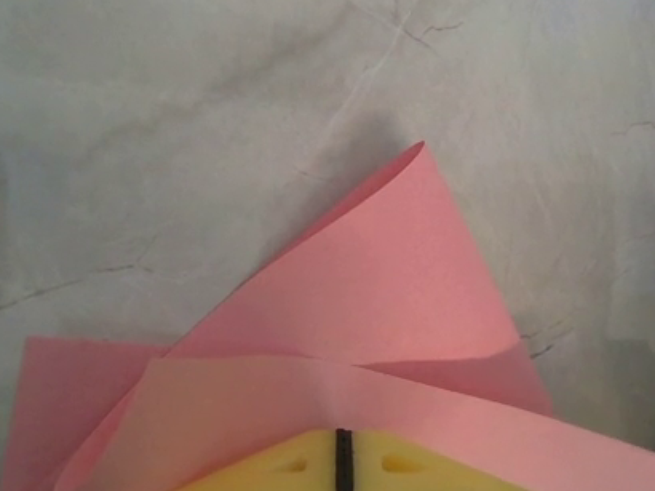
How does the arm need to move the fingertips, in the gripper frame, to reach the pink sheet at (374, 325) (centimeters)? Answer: Right 0.5 cm / up 1.6 cm / forward 1.3 cm
